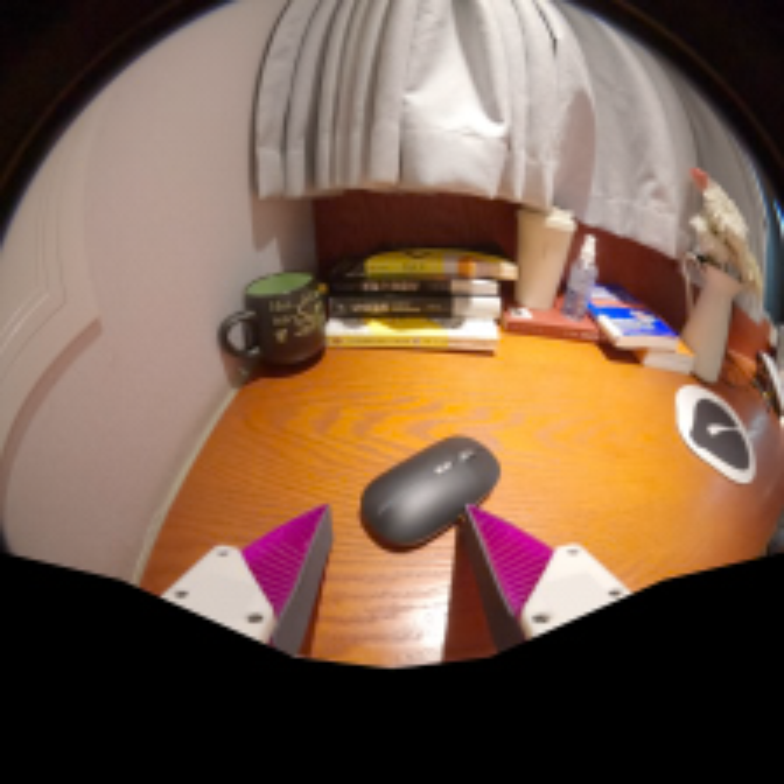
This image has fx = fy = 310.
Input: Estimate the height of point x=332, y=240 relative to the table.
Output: Its height is 3.7 inches.
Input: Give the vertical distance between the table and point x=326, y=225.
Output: Its height is 4.9 inches.
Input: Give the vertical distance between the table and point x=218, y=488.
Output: It's 0.0 inches up.
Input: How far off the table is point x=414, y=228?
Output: Its height is 4.5 inches.
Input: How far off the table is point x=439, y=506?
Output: It's 0.9 inches up.
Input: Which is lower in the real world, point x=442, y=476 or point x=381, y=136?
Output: It's point x=442, y=476.
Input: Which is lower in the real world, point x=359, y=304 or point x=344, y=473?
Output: It's point x=344, y=473.
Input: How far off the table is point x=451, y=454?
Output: Its height is 1.1 inches.
